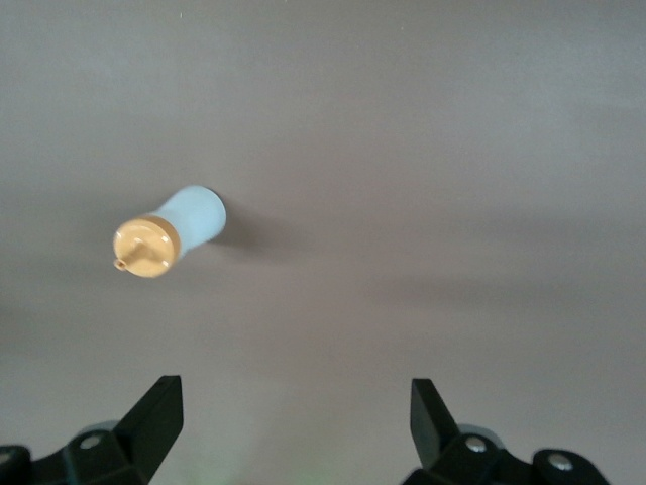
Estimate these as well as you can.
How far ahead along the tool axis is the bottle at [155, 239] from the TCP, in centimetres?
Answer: 18.7 centimetres.
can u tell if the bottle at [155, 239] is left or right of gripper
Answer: Left.
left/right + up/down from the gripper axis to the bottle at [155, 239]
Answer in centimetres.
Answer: 13.7 centimetres to the left and 4.2 centimetres up.
